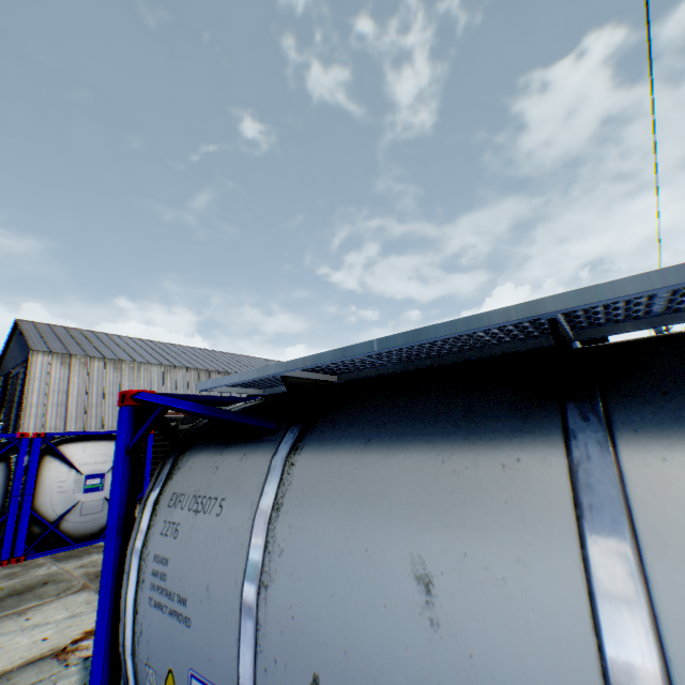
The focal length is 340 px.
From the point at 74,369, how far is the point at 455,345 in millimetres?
40867

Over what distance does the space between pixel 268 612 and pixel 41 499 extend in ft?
35.3

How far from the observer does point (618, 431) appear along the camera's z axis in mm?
1135

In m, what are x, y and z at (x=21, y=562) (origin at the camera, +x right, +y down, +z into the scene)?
(-7.66, 5.26, 8.19)

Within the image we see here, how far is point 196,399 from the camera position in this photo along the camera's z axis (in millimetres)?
3398

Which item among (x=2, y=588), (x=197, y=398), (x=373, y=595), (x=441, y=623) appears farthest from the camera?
(x=2, y=588)

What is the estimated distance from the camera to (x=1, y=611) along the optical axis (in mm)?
5715

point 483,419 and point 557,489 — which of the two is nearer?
point 557,489

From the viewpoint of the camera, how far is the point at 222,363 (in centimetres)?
5038

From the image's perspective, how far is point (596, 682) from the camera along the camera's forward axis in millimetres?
894

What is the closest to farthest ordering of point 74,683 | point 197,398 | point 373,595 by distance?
point 373,595
point 197,398
point 74,683

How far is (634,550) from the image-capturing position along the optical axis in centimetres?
95

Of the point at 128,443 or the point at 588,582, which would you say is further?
the point at 128,443

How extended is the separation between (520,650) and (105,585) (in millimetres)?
3011

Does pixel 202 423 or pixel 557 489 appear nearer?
pixel 557 489

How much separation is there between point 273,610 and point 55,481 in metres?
10.7

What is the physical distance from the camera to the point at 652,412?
1123mm

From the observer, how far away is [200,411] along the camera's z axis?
259 cm

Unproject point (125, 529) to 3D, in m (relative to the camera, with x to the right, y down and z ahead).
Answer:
(-1.73, 1.49, 2.73)

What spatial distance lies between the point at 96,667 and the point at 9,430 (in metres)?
42.7

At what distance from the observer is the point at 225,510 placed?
6.76 feet

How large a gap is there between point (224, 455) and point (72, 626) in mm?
5432

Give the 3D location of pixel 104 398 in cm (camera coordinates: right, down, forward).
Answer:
(-2345, 553, 3372)
